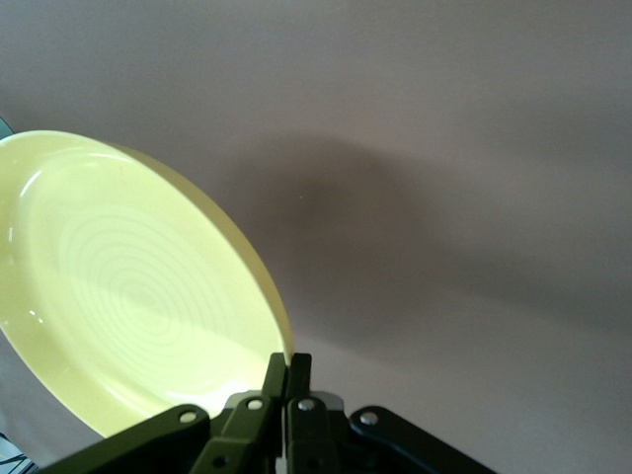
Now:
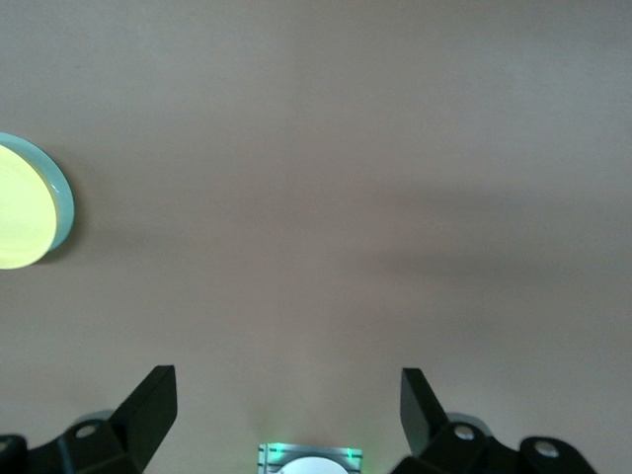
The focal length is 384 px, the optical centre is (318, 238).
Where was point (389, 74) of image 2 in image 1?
[559, 57]
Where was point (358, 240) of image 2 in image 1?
[416, 344]
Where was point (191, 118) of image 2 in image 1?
[167, 96]
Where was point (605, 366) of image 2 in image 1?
out of view
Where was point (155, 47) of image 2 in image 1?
out of view
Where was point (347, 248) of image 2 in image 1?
[394, 348]
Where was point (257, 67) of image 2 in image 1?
[274, 15]
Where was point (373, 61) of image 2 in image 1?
[527, 22]
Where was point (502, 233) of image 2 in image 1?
out of view
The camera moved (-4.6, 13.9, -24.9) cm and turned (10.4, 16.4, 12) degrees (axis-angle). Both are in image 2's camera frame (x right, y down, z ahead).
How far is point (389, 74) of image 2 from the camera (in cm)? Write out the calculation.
In image 1: (559, 57)
Lens distortion: small
Without the rotation = (559, 57) rotated by (-10.4, -16.4, -12) degrees = (389, 123)
Parallax in y = 123 - 74 = 49 px
Pixels from centre = 123 - 238 = -115 px
Depth = (focal length · move down - pixels from centre · move ahead) / parallax = (384 · 13.9 - (-115) · (-24.9)) / 49 = (5337.6 - 2863.5) / 49 = 2474.1 / 49 = 50.5 cm
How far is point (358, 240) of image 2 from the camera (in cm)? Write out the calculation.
In image 1: (416, 344)
Lens distortion: small
Without the rotation = (416, 344) rotated by (-10.4, -16.4, -12) degrees = (335, 405)
Parallax in y = 405 - 240 = 165 px
Pixels from centre = 405 - 238 = 167 px
Depth = (focal length · move down - pixels from centre · move ahead) / parallax = (384 · 13.9 - 167 · (-24.9)) / 165 = (5337.6 - (-4158.3)) / 165 = 9495.9 / 165 = 57.6 cm
